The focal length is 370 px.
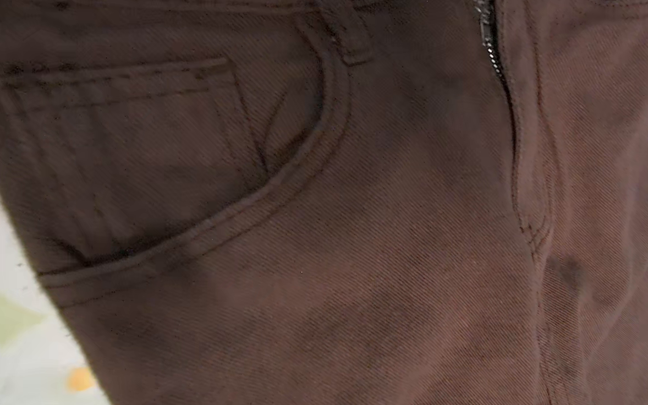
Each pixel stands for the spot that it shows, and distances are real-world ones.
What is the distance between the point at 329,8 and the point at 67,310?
0.118 metres

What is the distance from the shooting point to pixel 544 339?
0.189m

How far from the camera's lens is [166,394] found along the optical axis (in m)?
0.131

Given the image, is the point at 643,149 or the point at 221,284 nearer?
the point at 221,284

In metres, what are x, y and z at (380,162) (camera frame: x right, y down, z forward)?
(0.022, -0.014, 0.139)

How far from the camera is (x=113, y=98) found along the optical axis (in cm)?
11.6

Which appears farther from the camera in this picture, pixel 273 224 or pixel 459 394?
pixel 459 394

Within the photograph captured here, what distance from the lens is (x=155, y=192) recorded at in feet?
0.399

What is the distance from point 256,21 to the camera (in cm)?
12.6

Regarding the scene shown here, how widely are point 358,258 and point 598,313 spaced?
182 mm

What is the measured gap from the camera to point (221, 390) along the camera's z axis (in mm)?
138

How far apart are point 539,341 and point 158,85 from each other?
20.9 centimetres

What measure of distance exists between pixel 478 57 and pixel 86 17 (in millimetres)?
131

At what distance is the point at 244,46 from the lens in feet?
0.413

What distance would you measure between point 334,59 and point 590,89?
14.3 cm

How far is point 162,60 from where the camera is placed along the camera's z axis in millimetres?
119

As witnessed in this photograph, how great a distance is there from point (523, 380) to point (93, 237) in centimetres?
19.2

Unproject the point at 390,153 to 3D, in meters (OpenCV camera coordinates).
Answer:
(0.026, -0.017, 0.140)

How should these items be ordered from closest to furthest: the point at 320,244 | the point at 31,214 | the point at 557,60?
the point at 31,214, the point at 320,244, the point at 557,60

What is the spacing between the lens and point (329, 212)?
137mm

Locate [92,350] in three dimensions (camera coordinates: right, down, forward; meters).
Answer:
(-0.068, 0.042, 0.122)

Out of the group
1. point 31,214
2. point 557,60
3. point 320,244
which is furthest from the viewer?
point 557,60

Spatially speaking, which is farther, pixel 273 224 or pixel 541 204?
pixel 541 204
